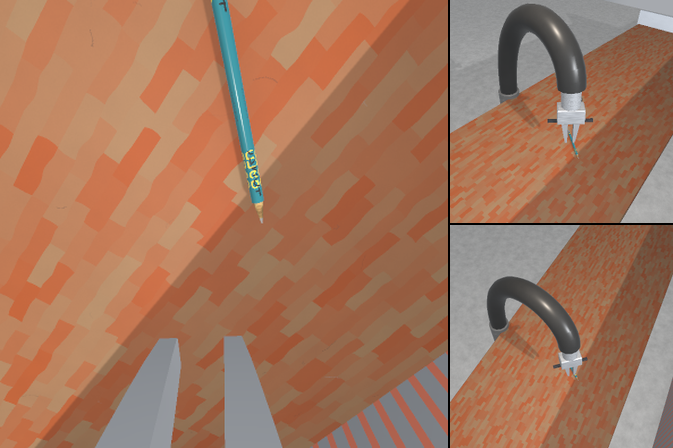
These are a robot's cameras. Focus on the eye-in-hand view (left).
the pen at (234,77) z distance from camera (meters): 0.145
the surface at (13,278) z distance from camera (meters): 0.193
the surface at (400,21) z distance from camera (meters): 0.146
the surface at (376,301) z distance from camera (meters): 0.215
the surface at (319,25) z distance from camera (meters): 0.145
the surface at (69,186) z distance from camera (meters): 0.170
